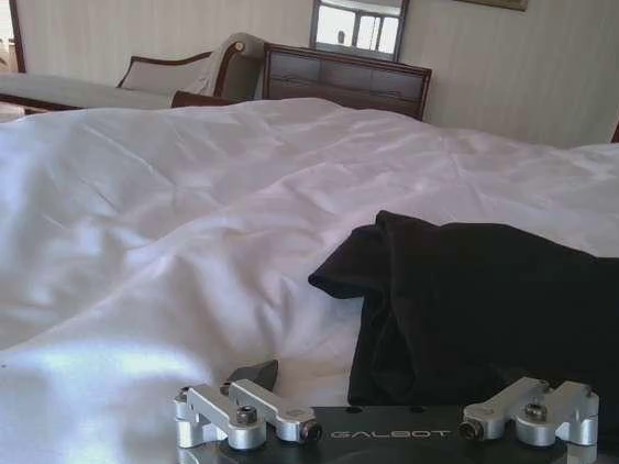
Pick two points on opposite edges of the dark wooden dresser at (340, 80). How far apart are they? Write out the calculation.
True size ~ 112.6 cm
Edge pixels: (265, 70), (426, 92)
Size in the image = sqrt((426 - 265)**2 + (92 - 70)**2) = 162 px
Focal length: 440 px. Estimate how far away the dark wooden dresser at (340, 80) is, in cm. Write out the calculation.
Depth = focal length * true size / size in the image = 440 * 112.6 / 162 = 305.8 cm
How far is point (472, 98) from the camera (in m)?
3.396
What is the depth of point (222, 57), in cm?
274.1
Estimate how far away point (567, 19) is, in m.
3.150
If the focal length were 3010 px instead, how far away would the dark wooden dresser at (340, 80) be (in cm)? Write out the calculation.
Depth = focal length * true size / size in the image = 3010 * 112.6 / 162 = 2092.1 cm
